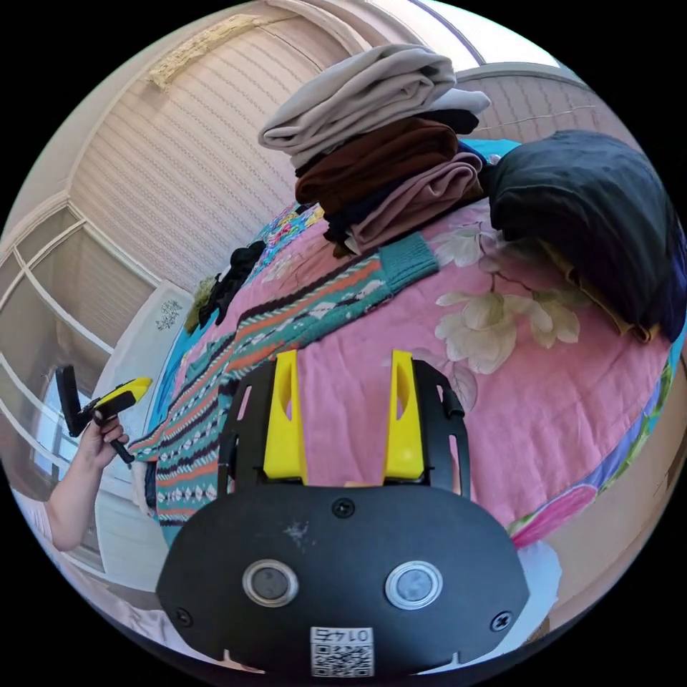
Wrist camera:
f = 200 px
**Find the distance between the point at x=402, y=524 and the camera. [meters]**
0.039 meters

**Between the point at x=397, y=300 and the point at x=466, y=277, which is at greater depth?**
the point at x=397, y=300

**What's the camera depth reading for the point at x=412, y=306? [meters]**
0.208 meters

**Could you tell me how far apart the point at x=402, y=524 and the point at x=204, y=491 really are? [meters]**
0.413 meters

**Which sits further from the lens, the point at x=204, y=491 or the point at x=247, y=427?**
the point at x=204, y=491

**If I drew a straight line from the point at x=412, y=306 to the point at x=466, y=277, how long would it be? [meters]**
0.069 meters

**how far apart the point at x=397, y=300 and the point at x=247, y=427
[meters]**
0.203 meters

